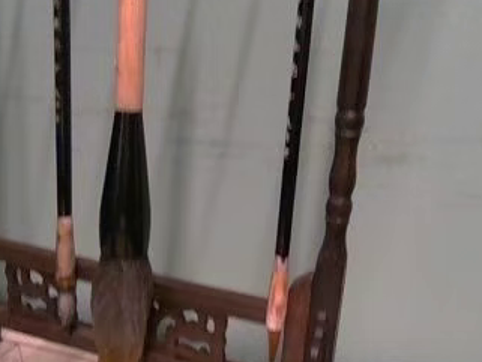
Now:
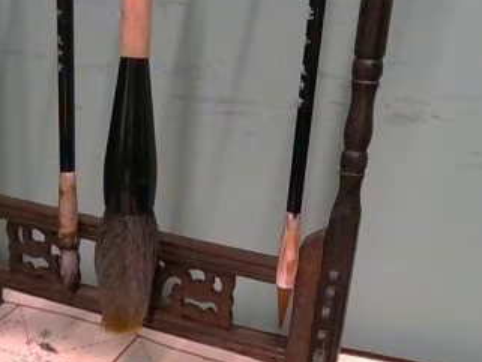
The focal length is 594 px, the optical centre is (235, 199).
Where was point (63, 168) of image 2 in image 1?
[61, 214]
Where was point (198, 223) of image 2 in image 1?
[192, 263]
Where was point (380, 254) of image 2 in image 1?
[370, 291]
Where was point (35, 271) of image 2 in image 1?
[33, 312]
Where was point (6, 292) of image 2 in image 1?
[5, 331]
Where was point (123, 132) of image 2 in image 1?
[119, 181]
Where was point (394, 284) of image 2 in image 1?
[384, 320]
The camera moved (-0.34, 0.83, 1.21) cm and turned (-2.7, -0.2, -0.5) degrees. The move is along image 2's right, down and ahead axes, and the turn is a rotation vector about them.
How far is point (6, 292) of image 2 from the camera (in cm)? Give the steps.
Same point in image 1: (5, 331)
Lens distortion: small
Without the rotation = (5, 331) rotated by (2.7, 0.2, 0.5) degrees = (8, 300)
Disparity in y = 300 − 292 = 8 px, too small to triangulate
Estimated depth ≈ 44.3 cm
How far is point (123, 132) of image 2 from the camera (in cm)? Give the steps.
Same point in image 1: (119, 181)
Lens distortion: small
Without the rotation = (119, 181) rotated by (2.7, 0.2, 0.5) degrees = (121, 152)
Disparity in y = 152 − 132 = 20 px
Pixels from centre = 152 − 199 = -47 px
Depth = (focal length × move down − pixels from centre × move ahead) / disparity = (594 × 0.83 − (-47) × 1.21) / 20 = (493.02 − (-56.87)) / 20 = 549.89 / 20 = 27.5 cm
